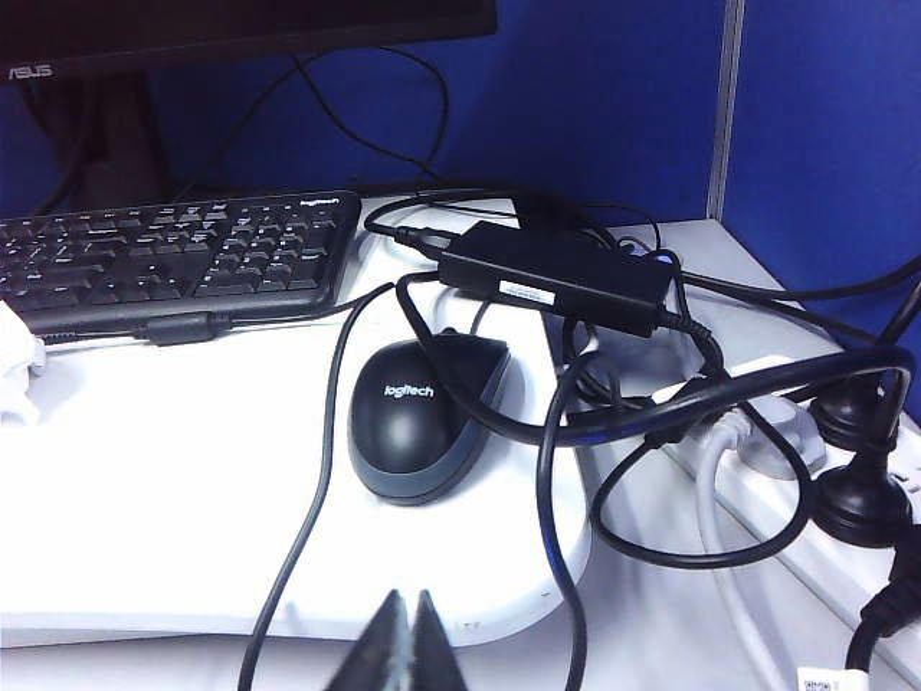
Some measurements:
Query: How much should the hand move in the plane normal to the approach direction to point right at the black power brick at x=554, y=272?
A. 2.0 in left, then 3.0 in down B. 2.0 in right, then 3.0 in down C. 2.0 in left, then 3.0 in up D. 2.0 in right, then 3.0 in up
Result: B
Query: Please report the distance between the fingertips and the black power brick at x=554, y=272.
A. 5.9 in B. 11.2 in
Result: B
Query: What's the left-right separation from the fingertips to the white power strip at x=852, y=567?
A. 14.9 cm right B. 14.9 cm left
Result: A
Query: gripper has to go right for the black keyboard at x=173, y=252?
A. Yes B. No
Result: B
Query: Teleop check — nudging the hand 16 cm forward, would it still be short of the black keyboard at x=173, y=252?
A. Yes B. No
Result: A
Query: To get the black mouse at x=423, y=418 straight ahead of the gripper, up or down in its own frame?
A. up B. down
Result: B
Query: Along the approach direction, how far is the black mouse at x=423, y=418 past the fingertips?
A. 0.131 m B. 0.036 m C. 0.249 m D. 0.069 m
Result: A
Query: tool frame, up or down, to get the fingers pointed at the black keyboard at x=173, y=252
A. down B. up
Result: A
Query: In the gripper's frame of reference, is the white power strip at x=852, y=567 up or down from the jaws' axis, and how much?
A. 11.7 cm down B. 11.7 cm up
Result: A
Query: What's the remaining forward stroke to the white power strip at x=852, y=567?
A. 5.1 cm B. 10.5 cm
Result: B
